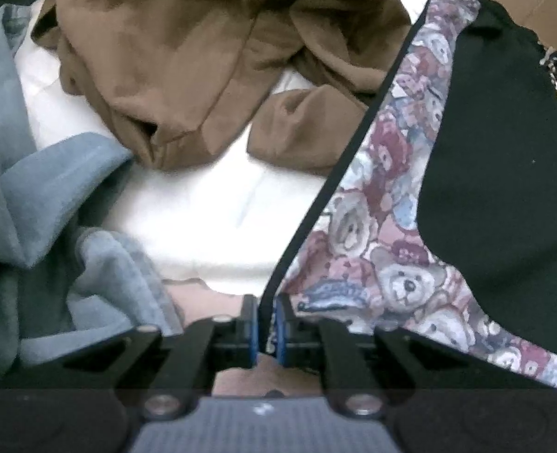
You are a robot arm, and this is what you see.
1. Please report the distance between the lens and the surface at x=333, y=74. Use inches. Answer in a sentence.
Measured from the camera, the surface at x=333, y=74 is 8.6 in away.
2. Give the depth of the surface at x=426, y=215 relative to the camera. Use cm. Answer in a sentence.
The depth of the surface at x=426, y=215 is 22.2 cm.
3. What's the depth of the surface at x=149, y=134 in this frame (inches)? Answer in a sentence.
In this image, the depth of the surface at x=149, y=134 is roughly 6.9 in.
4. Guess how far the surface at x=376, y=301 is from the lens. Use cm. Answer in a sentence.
The depth of the surface at x=376, y=301 is 18.4 cm.
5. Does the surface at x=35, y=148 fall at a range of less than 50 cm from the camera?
yes
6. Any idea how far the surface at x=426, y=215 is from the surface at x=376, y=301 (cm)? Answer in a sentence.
Measured in 3D, the distance from the surface at x=426, y=215 to the surface at x=376, y=301 is 7.8 cm.
